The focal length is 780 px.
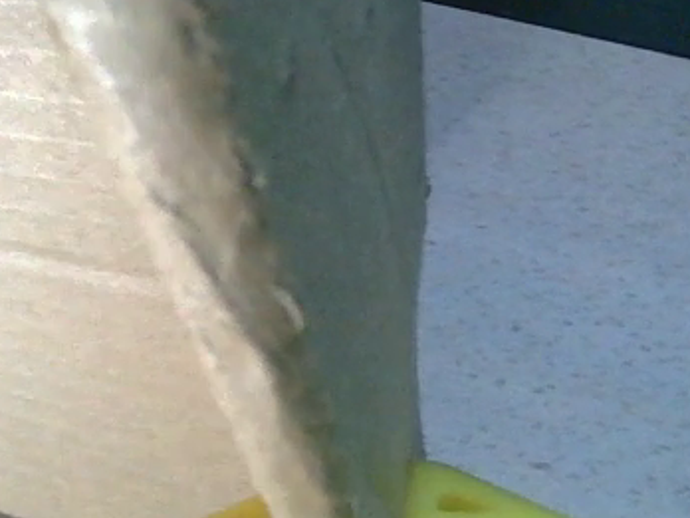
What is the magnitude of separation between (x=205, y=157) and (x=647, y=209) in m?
0.44

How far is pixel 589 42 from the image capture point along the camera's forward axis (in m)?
0.51

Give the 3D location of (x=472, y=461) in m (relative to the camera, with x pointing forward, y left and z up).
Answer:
(0.394, -0.064, -0.101)

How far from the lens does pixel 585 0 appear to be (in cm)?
48.8

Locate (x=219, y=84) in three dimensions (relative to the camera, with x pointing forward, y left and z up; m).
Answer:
(0.042, 0.007, 0.009)

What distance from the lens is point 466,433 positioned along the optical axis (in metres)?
0.40

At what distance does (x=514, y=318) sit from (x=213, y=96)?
399 millimetres

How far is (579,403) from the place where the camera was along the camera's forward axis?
0.40 metres

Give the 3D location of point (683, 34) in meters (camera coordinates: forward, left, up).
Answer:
(0.477, -0.214, 0.142)

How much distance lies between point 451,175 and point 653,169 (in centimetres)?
12.1

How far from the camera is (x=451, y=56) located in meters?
0.52

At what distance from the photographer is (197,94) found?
1.63 inches

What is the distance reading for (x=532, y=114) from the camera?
1.601 ft

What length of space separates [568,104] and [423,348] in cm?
18.8

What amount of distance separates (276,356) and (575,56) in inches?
19.82

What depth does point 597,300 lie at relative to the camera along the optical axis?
1.387ft

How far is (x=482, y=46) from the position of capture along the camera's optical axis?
52.1 centimetres
